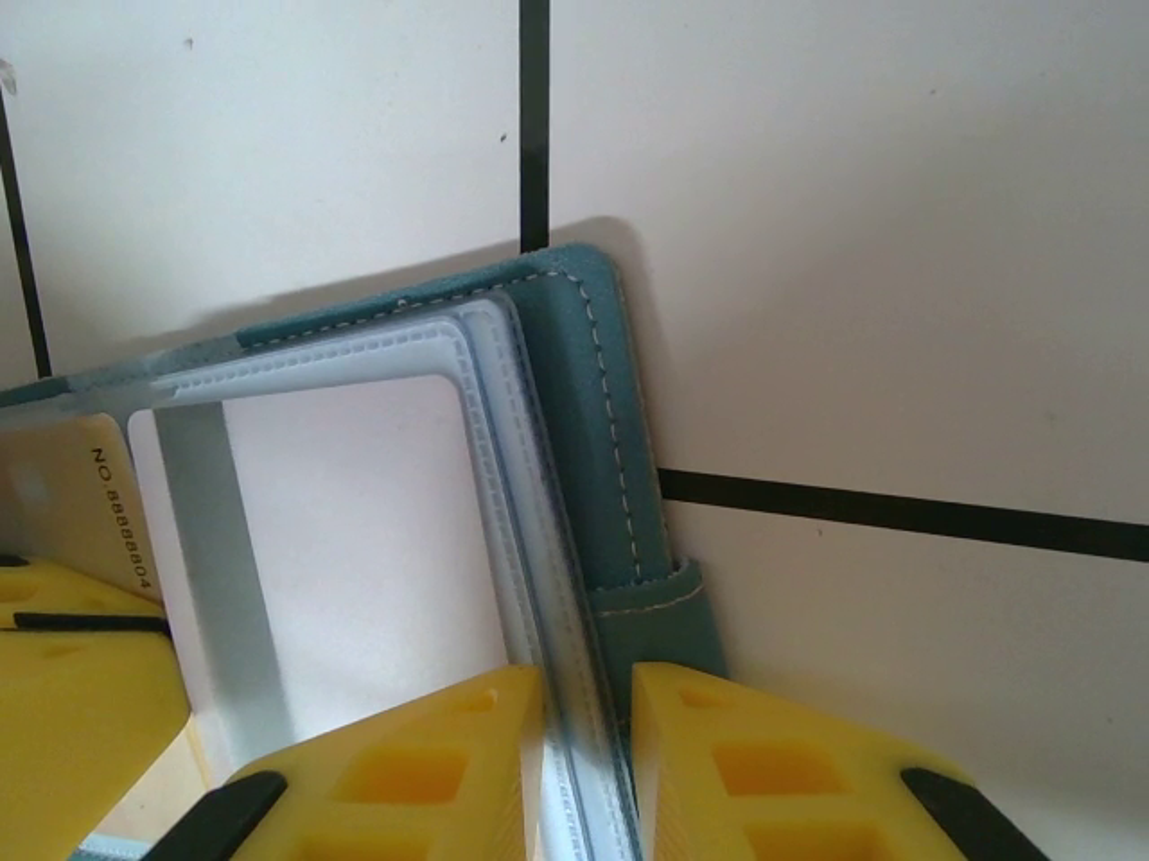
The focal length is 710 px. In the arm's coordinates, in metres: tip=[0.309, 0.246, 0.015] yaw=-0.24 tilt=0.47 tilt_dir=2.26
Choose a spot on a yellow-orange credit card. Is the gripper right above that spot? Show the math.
Yellow-orange credit card: at (69, 494)
Where the gripper would land: (589, 699)
Gap right in the image ≈ -0.093 m
Gap up in the image ≈ 0.022 m
Image right, in the arm's axes = (cos(yaw), sin(yaw)) = (cos(-0.24), sin(-0.24)) = (0.971, -0.238)
Image up, in the arm's axes = (-sin(yaw), cos(yaw)) = (0.238, 0.971)
Move = gap right · image right + gap up · image up = -0.093 · (0.971, -0.238) + 0.022 · (0.238, 0.971) = (-0.085, 0.043) m
New position = tip + move = (0.309, 0.246) + (-0.085, 0.043) = (0.224, 0.289) m
Length of the move = √((-0.085)² + 0.043²) = 0.095 m
Lined up (within 0.02 m)? 0.095 ≥ 0.02, so no
